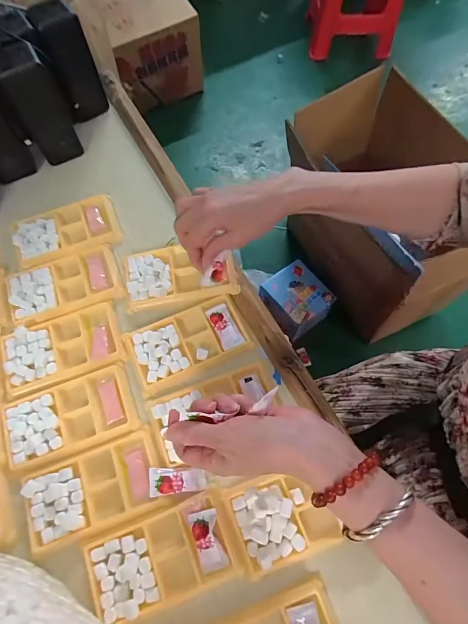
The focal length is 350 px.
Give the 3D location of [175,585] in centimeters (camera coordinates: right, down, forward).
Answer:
(-5.4, 24.7, 30.1)

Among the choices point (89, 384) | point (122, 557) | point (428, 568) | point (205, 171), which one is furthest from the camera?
point (205, 171)

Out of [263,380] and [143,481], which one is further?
[263,380]

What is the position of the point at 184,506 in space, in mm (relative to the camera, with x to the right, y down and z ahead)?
(-48, 187, 323)

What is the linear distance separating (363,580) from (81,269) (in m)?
0.45

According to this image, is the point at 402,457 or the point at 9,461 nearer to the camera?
the point at 9,461

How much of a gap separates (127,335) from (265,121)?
52.60 inches

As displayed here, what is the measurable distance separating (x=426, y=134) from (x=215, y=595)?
46.14 inches

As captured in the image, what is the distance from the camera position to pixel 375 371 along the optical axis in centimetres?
46.1

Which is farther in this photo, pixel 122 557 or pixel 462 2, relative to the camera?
pixel 462 2

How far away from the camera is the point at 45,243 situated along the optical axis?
1.444 feet

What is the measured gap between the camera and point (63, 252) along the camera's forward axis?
0.44m

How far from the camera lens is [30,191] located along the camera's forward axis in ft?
1.60

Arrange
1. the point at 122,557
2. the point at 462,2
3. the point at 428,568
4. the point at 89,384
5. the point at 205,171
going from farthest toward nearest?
the point at 462,2 > the point at 205,171 > the point at 89,384 > the point at 122,557 > the point at 428,568

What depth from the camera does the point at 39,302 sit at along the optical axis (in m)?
0.41

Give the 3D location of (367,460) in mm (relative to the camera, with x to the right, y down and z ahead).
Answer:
(96, 108, 252)

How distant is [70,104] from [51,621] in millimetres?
585

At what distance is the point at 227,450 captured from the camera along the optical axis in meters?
0.26

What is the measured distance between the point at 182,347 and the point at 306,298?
65.1cm

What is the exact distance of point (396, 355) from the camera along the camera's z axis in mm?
464

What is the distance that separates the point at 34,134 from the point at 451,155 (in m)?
1.09

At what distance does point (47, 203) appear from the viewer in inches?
18.85

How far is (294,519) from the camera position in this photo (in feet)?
1.05
